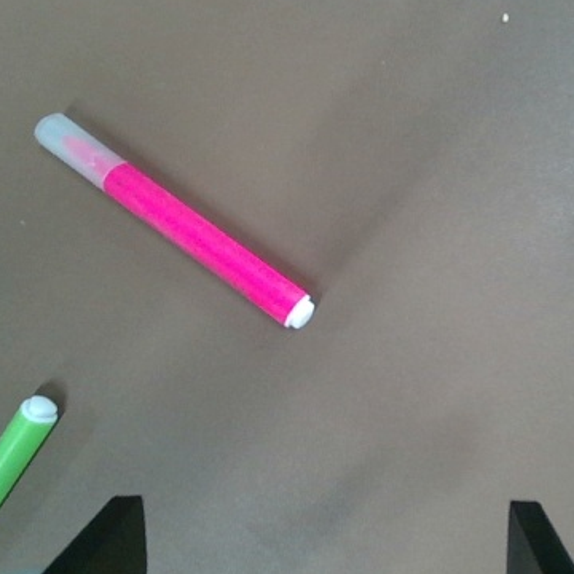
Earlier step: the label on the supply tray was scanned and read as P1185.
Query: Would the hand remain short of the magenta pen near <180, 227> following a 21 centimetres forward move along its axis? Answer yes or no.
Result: No
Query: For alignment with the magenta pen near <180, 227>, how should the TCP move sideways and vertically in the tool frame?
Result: Left: 6.5 centimetres, then up: 7.5 centimetres
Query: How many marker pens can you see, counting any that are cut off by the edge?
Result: There are two marker pens in view.
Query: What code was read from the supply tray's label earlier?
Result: The label on the supply tray was read as P1185.
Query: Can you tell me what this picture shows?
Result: A bright pink marker with a translucent cap lies on a plain grey-brown surface, with part of a green marker at the left edge and two dark gripper tips at the bottom.
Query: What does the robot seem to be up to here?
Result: It seems to be getting ready to pick up a marker from the surface, though it isn't holding anything yet.
